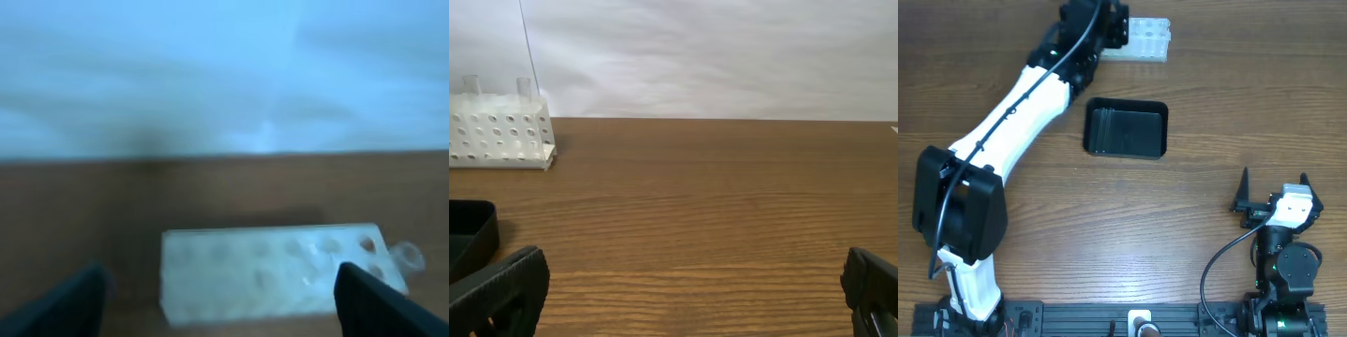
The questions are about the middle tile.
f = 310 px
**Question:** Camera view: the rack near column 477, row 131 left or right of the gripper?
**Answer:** The rack near column 477, row 131? left.

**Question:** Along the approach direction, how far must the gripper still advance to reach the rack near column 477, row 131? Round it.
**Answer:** Roughly 31 cm ahead of the tips.

